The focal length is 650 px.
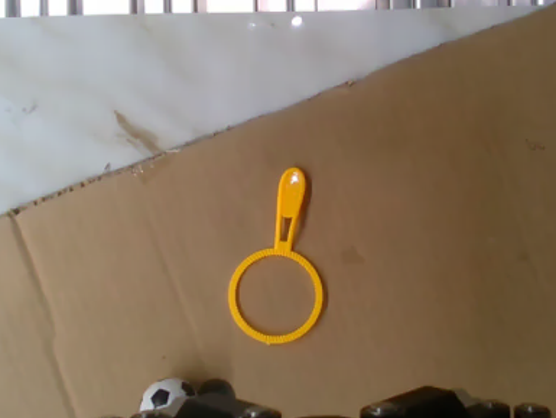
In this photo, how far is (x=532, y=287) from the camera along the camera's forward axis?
0.40m

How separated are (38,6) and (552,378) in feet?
1.33

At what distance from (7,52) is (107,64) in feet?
0.21

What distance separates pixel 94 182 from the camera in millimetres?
427

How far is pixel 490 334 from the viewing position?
405 mm

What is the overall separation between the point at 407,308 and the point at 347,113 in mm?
131

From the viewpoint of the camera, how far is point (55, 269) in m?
0.43

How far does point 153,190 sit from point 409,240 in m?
0.17

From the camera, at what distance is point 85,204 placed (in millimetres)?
426

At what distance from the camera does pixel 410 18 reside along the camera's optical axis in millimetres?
418

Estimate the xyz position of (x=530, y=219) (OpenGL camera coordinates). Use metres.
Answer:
(0.161, -0.006, -0.405)

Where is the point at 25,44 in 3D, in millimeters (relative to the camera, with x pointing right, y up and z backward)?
(-160, 105, -433)

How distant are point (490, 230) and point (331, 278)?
10.6 cm

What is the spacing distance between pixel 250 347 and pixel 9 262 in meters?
0.16

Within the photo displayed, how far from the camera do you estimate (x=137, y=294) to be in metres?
0.42

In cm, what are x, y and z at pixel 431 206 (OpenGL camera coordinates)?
(9.8, 0.2, -41.0)

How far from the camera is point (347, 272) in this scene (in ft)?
1.35

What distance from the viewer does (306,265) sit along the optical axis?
41.2 cm
